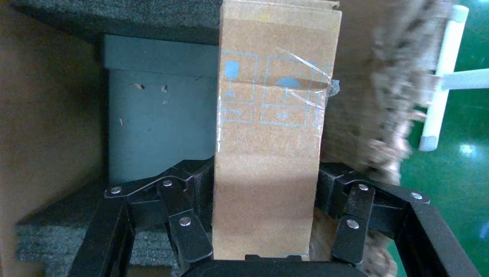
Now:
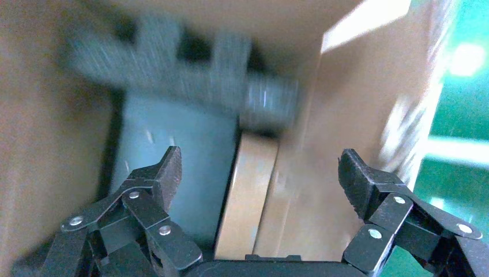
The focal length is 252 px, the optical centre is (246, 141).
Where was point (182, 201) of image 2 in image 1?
[184, 150]
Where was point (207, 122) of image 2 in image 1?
[193, 62]
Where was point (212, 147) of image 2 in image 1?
[204, 88]
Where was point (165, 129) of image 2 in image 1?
[152, 77]
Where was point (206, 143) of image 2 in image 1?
[197, 85]
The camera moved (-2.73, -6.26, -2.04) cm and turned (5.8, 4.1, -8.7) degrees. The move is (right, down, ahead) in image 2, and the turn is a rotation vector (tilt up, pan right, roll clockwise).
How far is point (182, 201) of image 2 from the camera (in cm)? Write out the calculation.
In image 1: (184, 150)
Lens distortion: small
With the camera's turn undone = (184, 150) rotated by (-5.8, -4.1, 8.7) degrees = (161, 165)
Shift in y = 165 − 201 = -36 px
Pixels from centre = 165 − 141 = 24 px
Depth = (focal length × move down − pixels from centre × move ahead) ÷ shift = (252 × (-6.26) − 24 × (-2.04)) ÷ (-36) = (-1577.52 − (-48.96)) ÷ (-36) = -1528.56 ÷ (-36) = 42.5 cm
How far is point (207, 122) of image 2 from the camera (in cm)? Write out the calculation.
In image 1: (193, 62)
Lens distortion: small
With the camera's turn undone = (193, 62) rotated by (-5.8, -4.1, 8.7) degrees = (186, 80)
Shift in y = 80 − 122 = -42 px
Pixels from centre = 80 − 141 = -61 px
Depth = (focal length × move down − pixels from centre × move ahead) ÷ shift = (252 × (-6.26) − (-61) × (-2.04)) ÷ (-42) = (-1577.52 − 124.44) ÷ (-42) = -1701.96 ÷ (-42) = 40.5 cm
